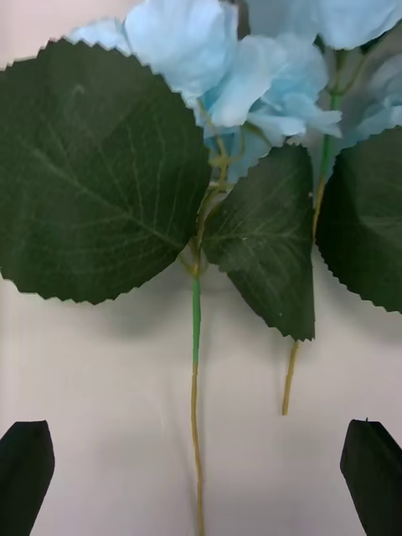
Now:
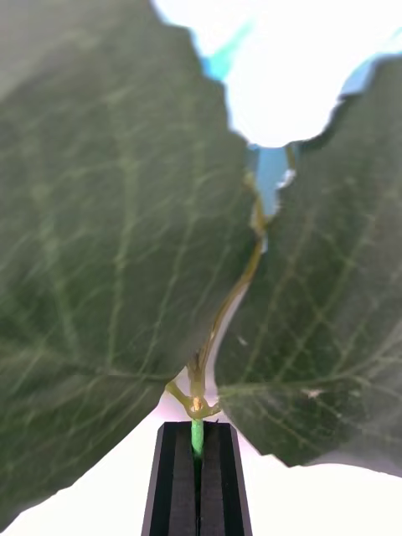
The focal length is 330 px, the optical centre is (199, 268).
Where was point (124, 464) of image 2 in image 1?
[118, 391]
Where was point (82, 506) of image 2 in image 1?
[80, 413]
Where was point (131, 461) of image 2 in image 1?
[123, 390]
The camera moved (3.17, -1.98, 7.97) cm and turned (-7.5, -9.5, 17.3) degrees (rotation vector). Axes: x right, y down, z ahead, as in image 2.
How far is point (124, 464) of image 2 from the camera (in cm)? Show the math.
Same point in image 1: (118, 391)
Lens distortion: small
Without the rotation = (118, 391) rotated by (7.5, 9.5, -17.3) degrees = (207, 352)
Disparity in y = 352 − 464 = -112 px
Pixels from centre = 352 − 268 = 84 px
Depth = (focal length × move down − pixels from centre × move ahead) / disparity = (330 × (-1.98) − 84 × 7.97) / (-112) = (-653.4 − 669.48) / (-112) = -1322.88 / (-112) = 11.8 cm
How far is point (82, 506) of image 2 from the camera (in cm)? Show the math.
Same point in image 1: (80, 413)
Lens distortion: too large to triangulate
Depth ≈ 12.1 cm
